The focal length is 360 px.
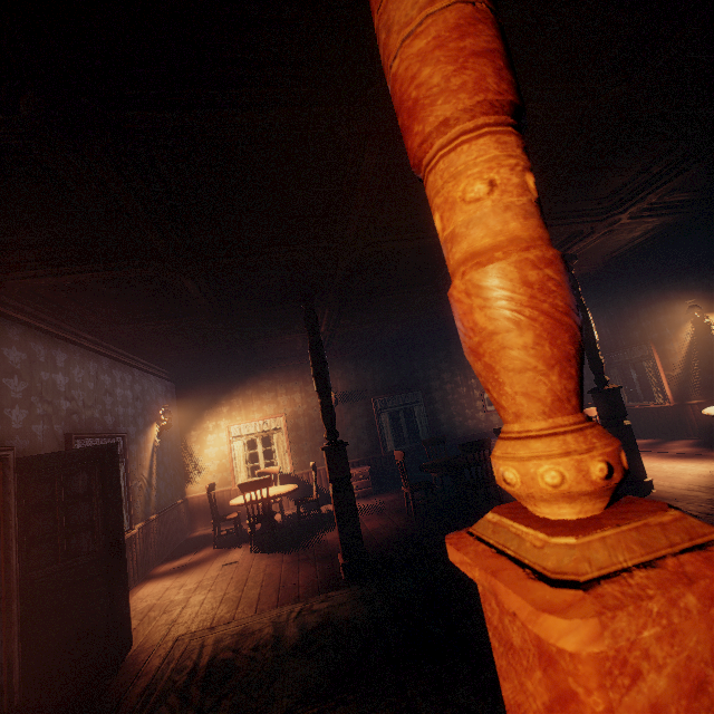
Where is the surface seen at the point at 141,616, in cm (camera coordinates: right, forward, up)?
(-277, 459, -333)

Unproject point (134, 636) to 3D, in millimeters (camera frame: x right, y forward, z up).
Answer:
(-2547, 4086, -3199)

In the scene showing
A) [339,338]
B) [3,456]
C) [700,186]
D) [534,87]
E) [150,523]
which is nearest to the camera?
[534,87]

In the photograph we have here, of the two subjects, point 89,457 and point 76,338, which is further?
point 76,338

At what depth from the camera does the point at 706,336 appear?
7.71 m

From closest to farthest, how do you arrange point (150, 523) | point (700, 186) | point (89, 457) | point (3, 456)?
1. point (3, 456)
2. point (89, 457)
3. point (700, 186)
4. point (150, 523)

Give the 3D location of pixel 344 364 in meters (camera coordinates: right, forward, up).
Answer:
(-0.37, 10.26, -0.21)

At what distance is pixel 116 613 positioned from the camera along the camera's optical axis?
3.88 meters

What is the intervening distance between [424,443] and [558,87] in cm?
647

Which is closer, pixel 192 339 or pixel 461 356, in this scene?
pixel 192 339

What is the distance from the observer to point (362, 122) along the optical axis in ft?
8.31

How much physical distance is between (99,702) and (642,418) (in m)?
11.7

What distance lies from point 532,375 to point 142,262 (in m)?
4.21

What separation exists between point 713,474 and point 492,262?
768 centimetres

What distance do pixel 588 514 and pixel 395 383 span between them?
9848 mm

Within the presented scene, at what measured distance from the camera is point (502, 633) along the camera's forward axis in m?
0.63

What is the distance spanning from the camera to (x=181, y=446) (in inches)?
360

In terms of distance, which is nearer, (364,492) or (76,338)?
(76,338)

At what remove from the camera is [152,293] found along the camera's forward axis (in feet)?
14.9

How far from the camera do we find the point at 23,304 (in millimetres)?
4148

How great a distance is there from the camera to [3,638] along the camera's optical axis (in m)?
3.27

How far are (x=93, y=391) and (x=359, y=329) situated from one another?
5.18 m

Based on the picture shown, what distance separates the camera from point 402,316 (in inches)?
313
